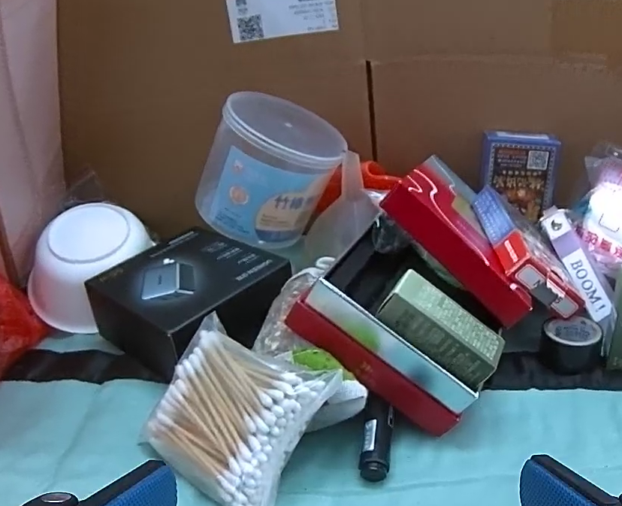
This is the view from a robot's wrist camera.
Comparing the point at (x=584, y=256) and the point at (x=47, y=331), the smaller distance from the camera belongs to the point at (x=584, y=256).
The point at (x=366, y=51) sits 40.3 centimetres from the camera.
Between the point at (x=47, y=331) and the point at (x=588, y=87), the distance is 45.8 centimetres.
